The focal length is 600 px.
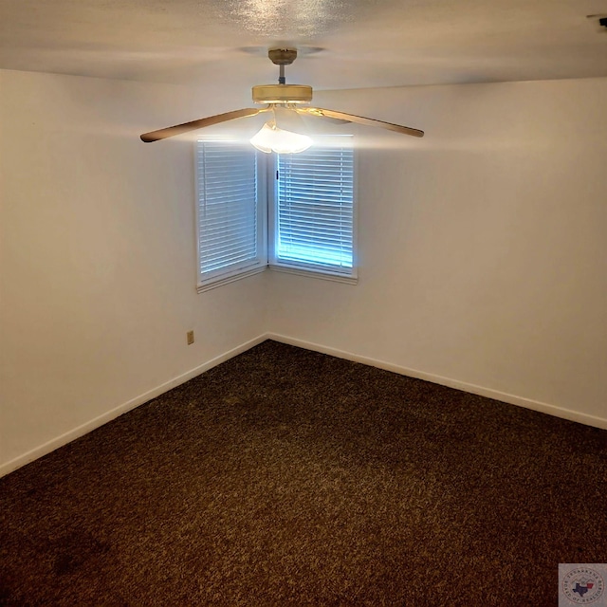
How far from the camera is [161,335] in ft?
14.3

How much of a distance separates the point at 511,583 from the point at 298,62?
2520 millimetres

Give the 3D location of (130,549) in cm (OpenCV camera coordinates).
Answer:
(-82, 117, 282)

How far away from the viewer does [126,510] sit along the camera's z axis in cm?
310

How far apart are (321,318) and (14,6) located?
379 centimetres

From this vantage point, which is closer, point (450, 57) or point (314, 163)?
point (450, 57)

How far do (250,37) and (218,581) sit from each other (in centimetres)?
224

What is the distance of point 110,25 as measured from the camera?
1.84 meters

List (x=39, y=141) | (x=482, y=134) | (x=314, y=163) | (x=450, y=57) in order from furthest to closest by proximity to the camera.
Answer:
(x=314, y=163)
(x=482, y=134)
(x=39, y=141)
(x=450, y=57)

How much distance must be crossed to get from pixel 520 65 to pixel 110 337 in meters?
2.91

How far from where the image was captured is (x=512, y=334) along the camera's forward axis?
4.18 m

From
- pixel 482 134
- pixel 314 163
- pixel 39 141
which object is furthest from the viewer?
pixel 314 163

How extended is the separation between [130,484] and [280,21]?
256 cm

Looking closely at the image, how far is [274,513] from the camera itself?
308 centimetres

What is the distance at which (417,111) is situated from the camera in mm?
4211

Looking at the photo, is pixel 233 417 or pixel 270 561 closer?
pixel 270 561

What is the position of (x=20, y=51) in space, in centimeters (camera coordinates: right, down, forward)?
(-116, -103, 245)

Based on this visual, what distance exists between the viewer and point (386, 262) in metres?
4.66

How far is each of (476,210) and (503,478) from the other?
1805 millimetres

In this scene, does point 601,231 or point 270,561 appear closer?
point 270,561

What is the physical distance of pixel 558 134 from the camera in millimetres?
3723

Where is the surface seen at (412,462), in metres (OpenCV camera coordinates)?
(0.65, 0.94, 3.54)

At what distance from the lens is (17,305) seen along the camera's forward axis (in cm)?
333
